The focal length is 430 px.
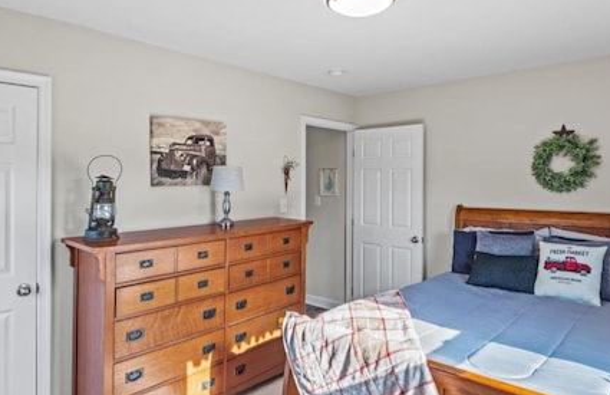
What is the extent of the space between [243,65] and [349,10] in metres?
1.45

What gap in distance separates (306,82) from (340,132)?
98cm

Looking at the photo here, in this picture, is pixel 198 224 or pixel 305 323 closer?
pixel 305 323

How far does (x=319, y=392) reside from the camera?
2035 mm

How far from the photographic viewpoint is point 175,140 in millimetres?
3150

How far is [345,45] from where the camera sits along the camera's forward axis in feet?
10.00

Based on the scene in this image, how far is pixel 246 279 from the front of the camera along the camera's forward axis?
3025 millimetres

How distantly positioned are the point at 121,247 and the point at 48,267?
1.84 feet

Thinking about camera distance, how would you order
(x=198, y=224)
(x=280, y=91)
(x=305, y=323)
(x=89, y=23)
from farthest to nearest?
(x=280, y=91)
(x=198, y=224)
(x=89, y=23)
(x=305, y=323)

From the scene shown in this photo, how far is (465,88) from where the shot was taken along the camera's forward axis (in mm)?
4039

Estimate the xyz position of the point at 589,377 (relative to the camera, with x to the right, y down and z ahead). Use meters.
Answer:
(1.13, 0.71, 1.72)

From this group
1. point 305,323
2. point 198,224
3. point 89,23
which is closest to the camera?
point 305,323

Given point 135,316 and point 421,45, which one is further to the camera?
point 421,45

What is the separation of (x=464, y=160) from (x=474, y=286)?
1.37 m

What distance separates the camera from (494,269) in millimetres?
3142

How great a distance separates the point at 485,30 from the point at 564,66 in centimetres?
121

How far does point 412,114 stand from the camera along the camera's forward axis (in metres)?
4.40

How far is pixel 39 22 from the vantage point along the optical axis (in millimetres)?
2487

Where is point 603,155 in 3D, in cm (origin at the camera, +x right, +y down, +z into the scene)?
(231, -32, 332)

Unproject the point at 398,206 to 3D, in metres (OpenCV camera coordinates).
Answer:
(0.96, 0.08, 4.43)

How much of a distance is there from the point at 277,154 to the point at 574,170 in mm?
2457

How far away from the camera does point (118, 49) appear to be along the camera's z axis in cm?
283
